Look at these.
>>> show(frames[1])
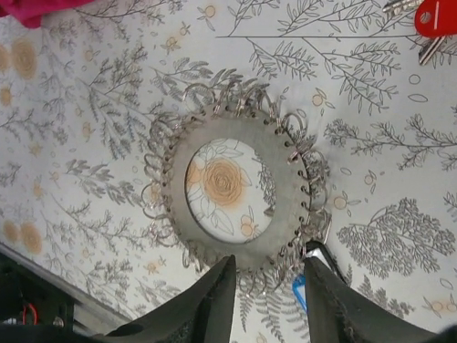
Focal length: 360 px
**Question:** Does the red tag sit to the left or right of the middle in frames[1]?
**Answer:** Right.

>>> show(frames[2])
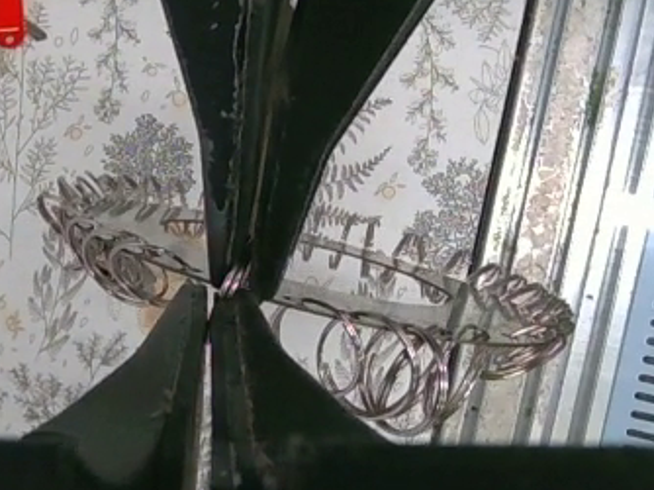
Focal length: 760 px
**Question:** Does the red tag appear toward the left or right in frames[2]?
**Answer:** Left.

